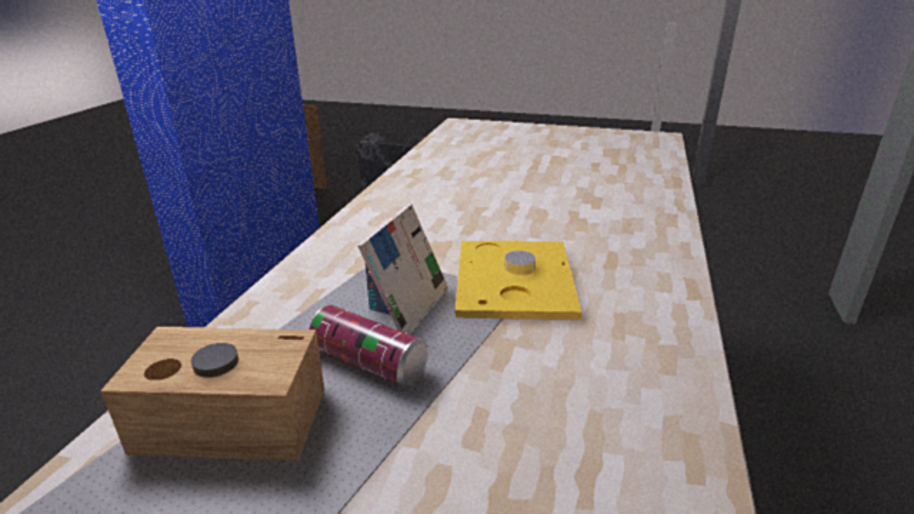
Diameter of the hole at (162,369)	3.2 cm
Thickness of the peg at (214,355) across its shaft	4.0 cm
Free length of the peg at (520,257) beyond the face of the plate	1.6 cm
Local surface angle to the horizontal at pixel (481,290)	0°
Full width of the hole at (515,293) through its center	4.1 cm
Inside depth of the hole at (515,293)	0.8 cm
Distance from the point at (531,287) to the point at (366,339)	25.7 cm
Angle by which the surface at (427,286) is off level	67°
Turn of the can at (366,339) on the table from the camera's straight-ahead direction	57°
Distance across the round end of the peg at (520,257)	4.4 cm
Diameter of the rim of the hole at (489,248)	4.0 cm
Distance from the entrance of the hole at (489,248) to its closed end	0.4 cm
